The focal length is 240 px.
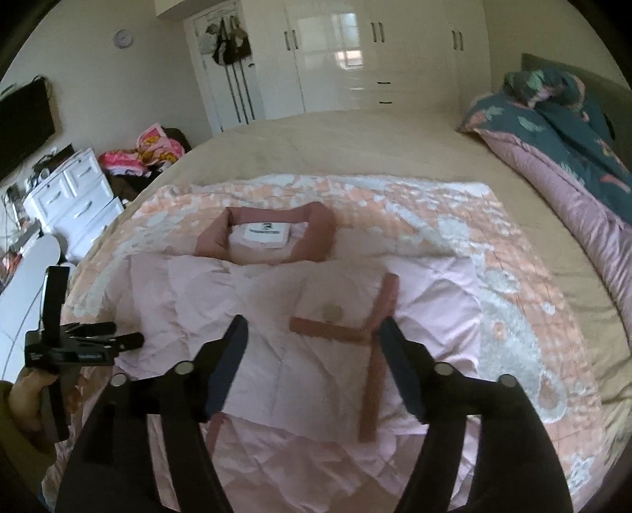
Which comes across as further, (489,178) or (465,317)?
(489,178)

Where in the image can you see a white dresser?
(75,197)

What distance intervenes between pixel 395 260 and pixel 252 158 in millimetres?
704

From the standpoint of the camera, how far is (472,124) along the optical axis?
717 millimetres

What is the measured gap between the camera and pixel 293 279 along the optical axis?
0.26 meters

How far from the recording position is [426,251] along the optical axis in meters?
0.33

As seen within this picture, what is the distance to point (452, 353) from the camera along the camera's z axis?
0.588ft

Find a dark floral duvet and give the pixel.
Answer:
(565, 130)

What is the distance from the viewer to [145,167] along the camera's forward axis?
52.90 inches

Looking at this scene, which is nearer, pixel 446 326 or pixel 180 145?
pixel 446 326

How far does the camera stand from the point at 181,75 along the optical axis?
1966 millimetres

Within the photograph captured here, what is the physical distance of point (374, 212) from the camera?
16.82 inches

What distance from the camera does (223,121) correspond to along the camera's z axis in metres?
2.75

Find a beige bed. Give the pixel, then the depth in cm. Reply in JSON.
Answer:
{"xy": [356, 142], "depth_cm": 76.6}

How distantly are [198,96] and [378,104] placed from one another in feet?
7.49

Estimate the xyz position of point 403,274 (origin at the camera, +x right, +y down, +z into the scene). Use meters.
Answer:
(0.094, 0.017, 0.244)

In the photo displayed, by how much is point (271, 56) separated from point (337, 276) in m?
2.48

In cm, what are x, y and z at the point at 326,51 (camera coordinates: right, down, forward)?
(11.3, -193.0, 163.7)

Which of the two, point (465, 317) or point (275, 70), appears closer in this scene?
point (465, 317)

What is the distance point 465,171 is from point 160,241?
0.80 metres
